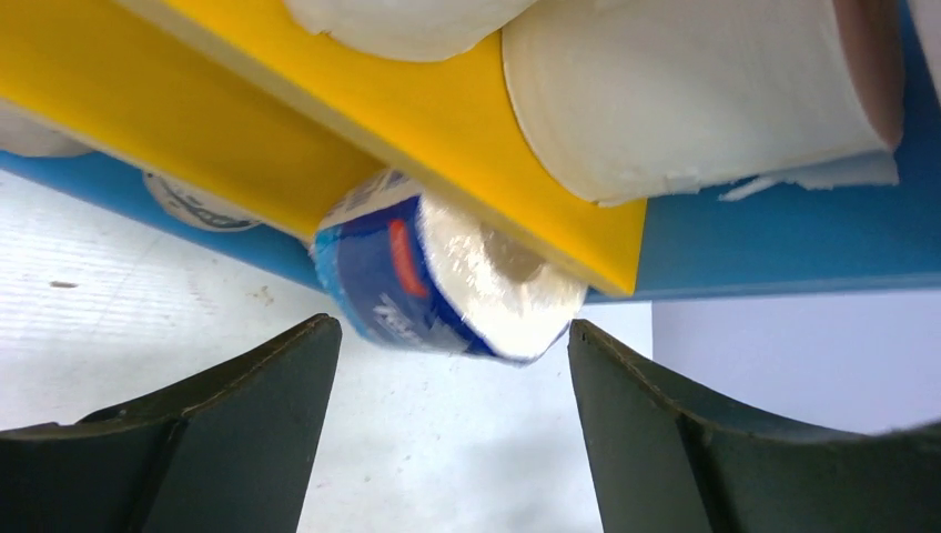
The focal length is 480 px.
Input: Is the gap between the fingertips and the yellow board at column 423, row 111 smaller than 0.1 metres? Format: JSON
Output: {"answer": true}
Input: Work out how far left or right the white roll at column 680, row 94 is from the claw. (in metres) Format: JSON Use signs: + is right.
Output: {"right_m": 0.069}
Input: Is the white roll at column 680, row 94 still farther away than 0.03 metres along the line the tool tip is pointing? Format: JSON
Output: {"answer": true}
